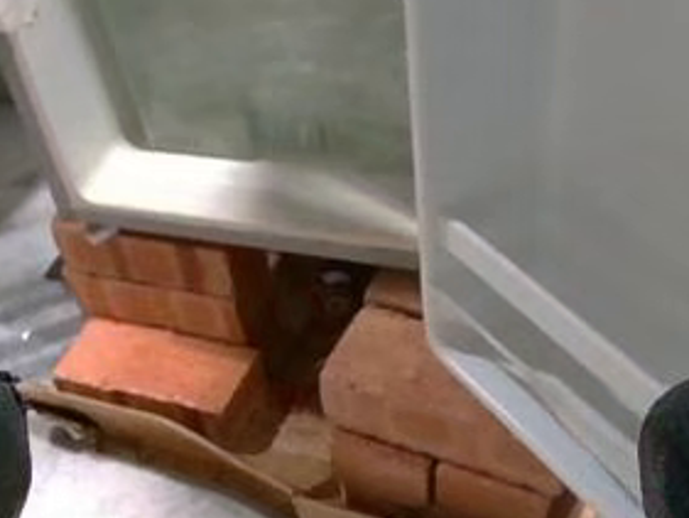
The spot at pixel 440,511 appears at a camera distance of 86 cm.
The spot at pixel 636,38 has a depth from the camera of 50 cm.
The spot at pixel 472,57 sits 54 cm from the camera.
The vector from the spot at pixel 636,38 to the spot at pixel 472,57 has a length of 9 cm.
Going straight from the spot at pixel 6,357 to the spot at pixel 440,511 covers 58 cm.
